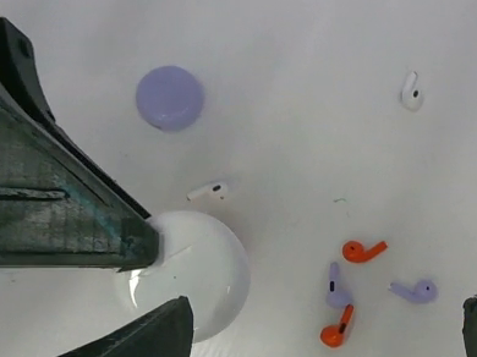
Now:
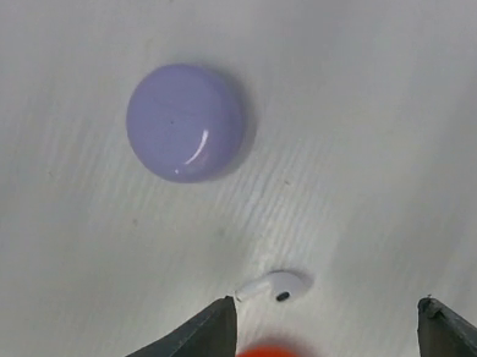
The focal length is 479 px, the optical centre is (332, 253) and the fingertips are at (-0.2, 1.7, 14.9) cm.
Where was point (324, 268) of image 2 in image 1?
[247, 178]
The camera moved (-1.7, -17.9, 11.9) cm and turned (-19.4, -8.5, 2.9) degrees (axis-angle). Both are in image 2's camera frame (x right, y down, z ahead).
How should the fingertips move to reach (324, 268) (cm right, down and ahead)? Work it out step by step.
In image 1: (247, 178)
Lens distortion: small
Without the rotation = (247, 178) rotated by (19.4, 8.5, -2.9) degrees = (305, 1)
Shift in y = 1 - 268 = -267 px
Pixels from centre = 1 - 253 = -252 px
Depth = (focal length × move down - pixels from centre × move ahead) / shift = (479 × (-17.9) - (-252) × 11.9) / (-267) = (-8574.1 - (-2998.8)) / (-267) = -5575.3 / (-267) = 20.9 cm
Right of the camera = (x - centre x) × depth / focal length = (324 - 332) × 20.9 / 479 = -0.3 cm
Down from the camera = (y - centre y) × depth / focal length = (268 - 253) × 20.9 / 479 = 0.7 cm
Offset = (right, down, depth) - fingertips = (-0.3, 0.7, 20.9) - (-0.2, 1.7, 14.9) = (-0.1, -1.0, 6.0) cm
Between the fingers? no
